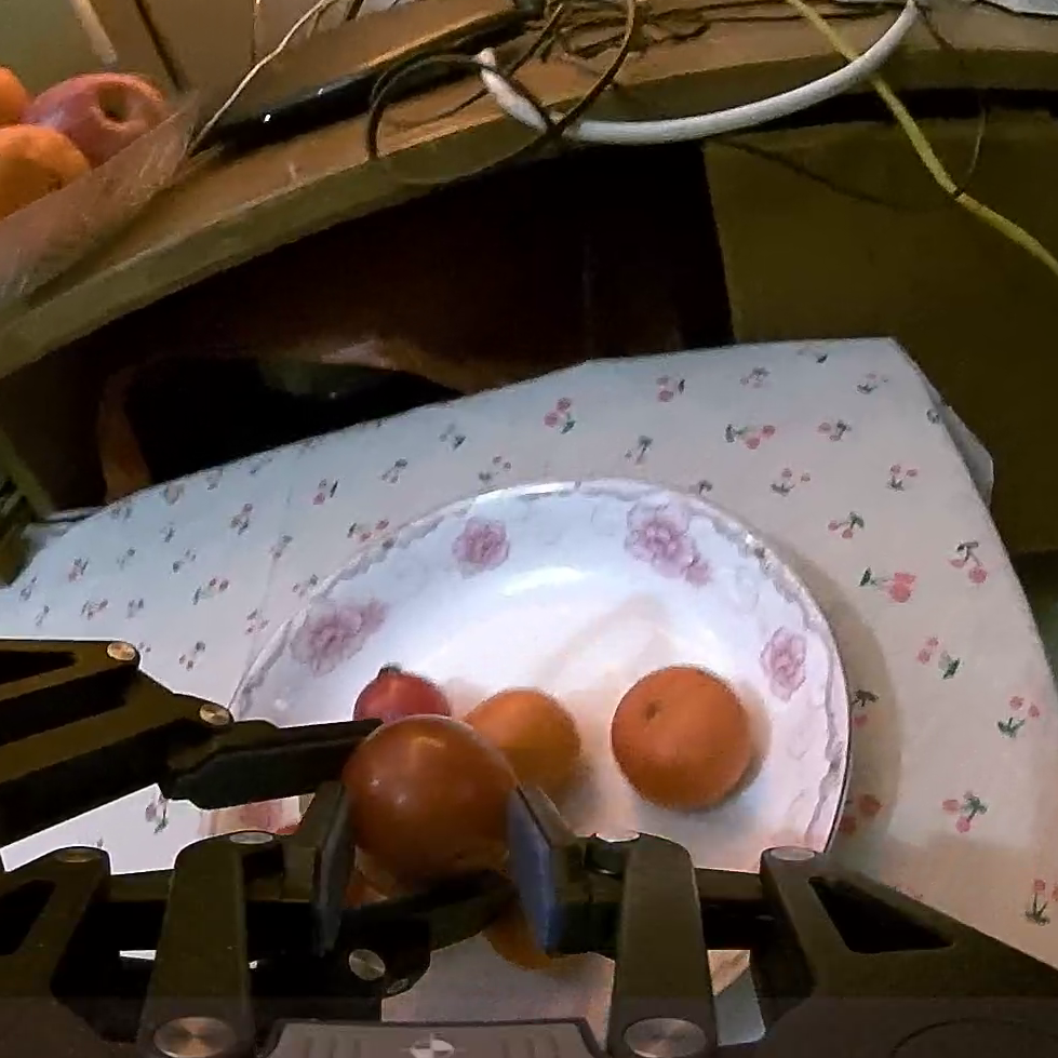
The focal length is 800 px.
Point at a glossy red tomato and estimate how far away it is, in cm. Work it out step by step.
Location: (427, 786)
Edge pixels: (417, 716), (447, 876)
Size in pixels = √((447 - 417)² + (876 - 716)²) = 163 px
Real size ≈ 3.0 cm
Depth = focal length · real size / size in pixels = 800 · 3.0 / 163 = 14.7 cm
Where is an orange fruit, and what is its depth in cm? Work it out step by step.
Location: (679, 727)
Edge pixels: (625, 776), (740, 700)
Size in pixels = √((740 - 625)² + (776 - 700)²) = 138 px
Real size ≈ 3.3 cm
Depth = focal length · real size / size in pixels = 800 · 3.3 / 138 = 19.1 cm
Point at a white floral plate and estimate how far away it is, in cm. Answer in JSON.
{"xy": [565, 591], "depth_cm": 25.2}
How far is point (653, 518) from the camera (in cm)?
23.3
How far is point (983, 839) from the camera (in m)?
0.160
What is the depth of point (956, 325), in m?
0.268
